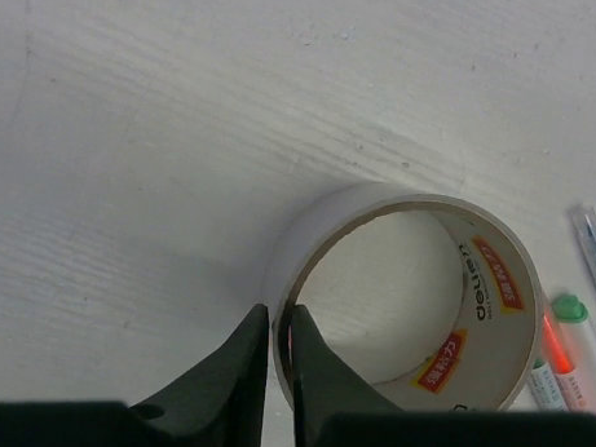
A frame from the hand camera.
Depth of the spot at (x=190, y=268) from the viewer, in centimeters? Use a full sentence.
From the lens, the spot at (x=190, y=268) is about 17.9 centimeters away.
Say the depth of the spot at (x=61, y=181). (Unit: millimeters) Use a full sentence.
Seen from the camera, the spot at (x=61, y=181) lies at a depth of 168 millimeters.
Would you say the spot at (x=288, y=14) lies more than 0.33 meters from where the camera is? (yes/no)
no
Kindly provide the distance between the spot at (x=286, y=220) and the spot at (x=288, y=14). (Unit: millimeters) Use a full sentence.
The direct distance between the spot at (x=286, y=220) and the spot at (x=288, y=14) works out to 69 millimeters.
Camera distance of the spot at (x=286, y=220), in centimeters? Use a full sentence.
The camera is separated from the spot at (x=286, y=220) by 18.1 centimeters.
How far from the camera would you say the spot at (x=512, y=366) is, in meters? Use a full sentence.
From the viewpoint of this photo, the spot at (x=512, y=366) is 0.158 meters away.
